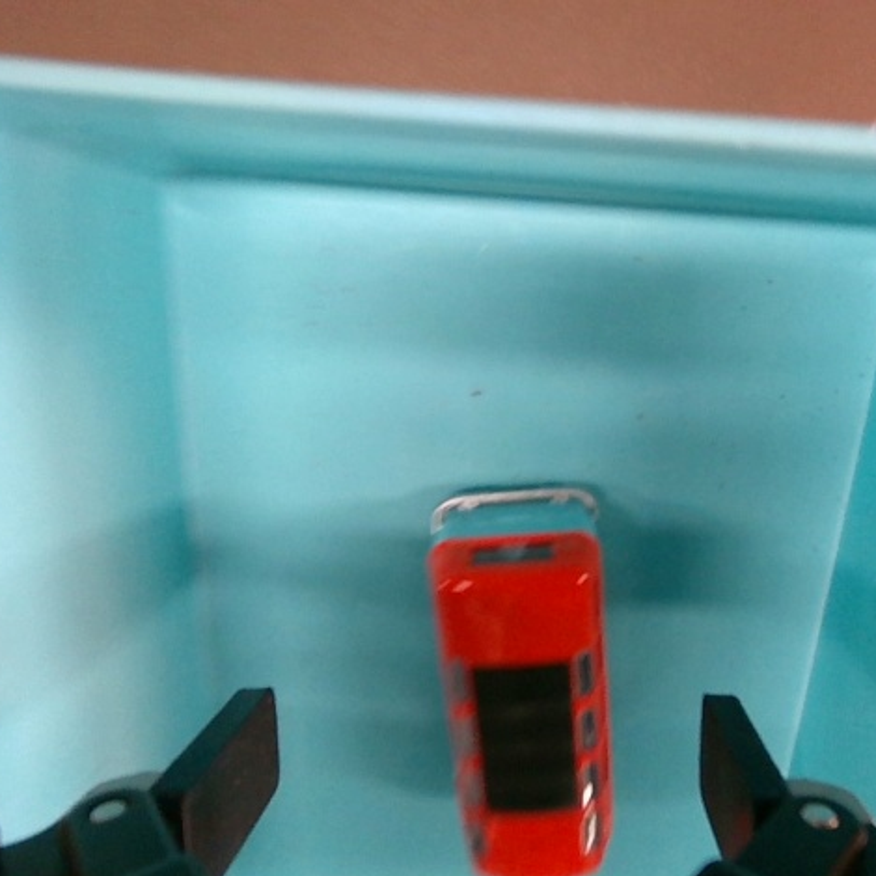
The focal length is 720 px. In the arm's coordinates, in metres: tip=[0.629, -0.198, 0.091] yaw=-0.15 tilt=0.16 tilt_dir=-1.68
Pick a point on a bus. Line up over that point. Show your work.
Bus: at (522, 709)
Where the gripper would land: (500, 644)
Gap right in the picture ≈ 0.005 m
Gap up in the picture ≈ -0.020 m
Picture right, in the arm's axes = (cos(yaw), sin(yaw)) = (cos(-0.15), sin(-0.15)) = (0.989, -0.149)
Picture up, in the arm's axes = (-sin(yaw), cos(yaw)) = (0.149, 0.989)
Move = gap right × picture right + gap up × picture up = 0.005 × (0.989, -0.149) + (-0.020) × (0.149, 0.989) = (0.002, -0.021) m
Goal = tip + move = (0.629, -0.198) + (0.002, -0.021) = (0.631, -0.219) m
Length of the move = √(0.002² + (-0.021)²) = 0.021 m
Lined up before moving (within 0.02 m)? 0.021 ≥ 0.02, so no
